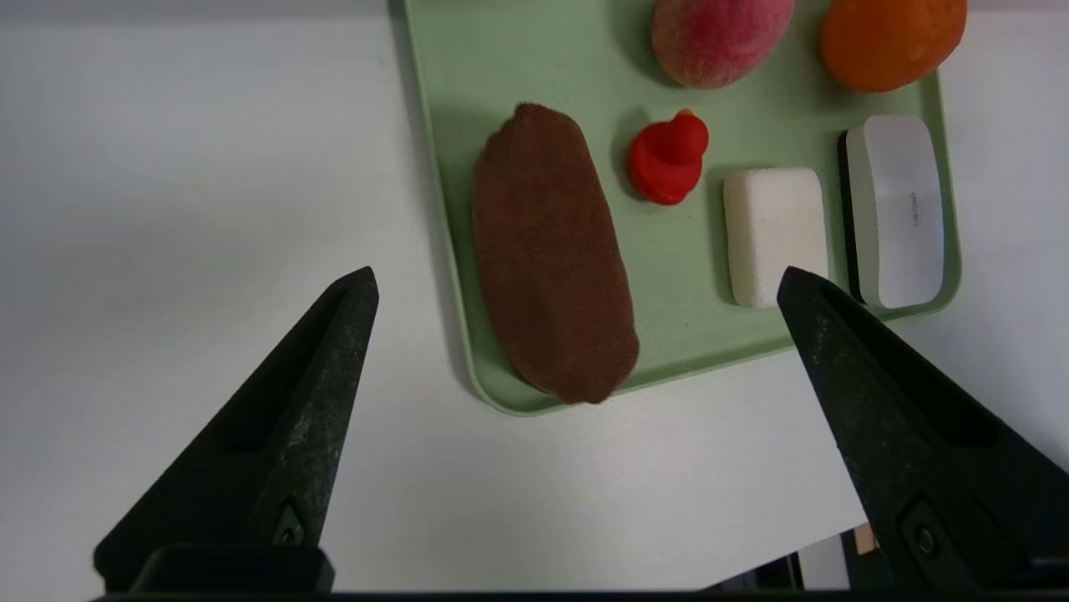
Prompt: Set the gripper width for the brown towel at 547,252: how wide is it, in mm? Just the number.
Response: 69

Prompt: distance camera the brown towel at 547,252
In mm, please. Just the number.
Response: 250

Prompt: what length is the brown towel at 547,252
In mm, please. Just the number.
Response: 138

